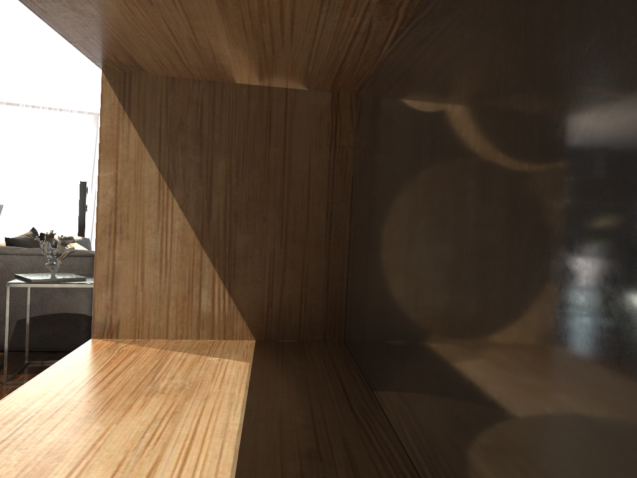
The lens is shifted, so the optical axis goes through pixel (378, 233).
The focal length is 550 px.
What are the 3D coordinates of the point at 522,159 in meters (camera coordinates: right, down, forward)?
(0.05, -0.03, 0.19)

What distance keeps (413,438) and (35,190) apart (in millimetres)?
9781

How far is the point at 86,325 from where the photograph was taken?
3.67 meters

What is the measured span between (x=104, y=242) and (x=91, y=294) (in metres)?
3.54

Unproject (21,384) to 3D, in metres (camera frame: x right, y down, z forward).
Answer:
(-1.96, 0.83, 3.01)

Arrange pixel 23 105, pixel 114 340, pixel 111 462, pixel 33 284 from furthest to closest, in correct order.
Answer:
pixel 23 105 > pixel 33 284 > pixel 114 340 > pixel 111 462

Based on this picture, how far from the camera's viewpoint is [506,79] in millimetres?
212

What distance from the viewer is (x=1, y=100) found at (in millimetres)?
8252

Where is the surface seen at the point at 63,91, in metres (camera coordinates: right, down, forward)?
(-4.21, -1.89, 7.31)

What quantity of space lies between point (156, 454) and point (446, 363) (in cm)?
18

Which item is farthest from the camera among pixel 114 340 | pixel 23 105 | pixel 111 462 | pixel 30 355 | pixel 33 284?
pixel 23 105

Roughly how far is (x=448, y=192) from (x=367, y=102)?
0.96 ft

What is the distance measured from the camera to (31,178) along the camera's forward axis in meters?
8.45

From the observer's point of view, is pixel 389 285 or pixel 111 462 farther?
pixel 389 285

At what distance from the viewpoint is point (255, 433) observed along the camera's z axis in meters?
0.35

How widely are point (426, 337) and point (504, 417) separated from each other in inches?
4.2

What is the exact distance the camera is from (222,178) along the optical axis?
0.60 meters

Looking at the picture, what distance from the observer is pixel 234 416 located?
38 centimetres

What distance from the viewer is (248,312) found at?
61cm

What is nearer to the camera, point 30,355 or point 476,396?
point 476,396

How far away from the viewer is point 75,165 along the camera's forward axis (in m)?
8.69

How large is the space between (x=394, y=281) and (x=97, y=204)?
0.37 metres
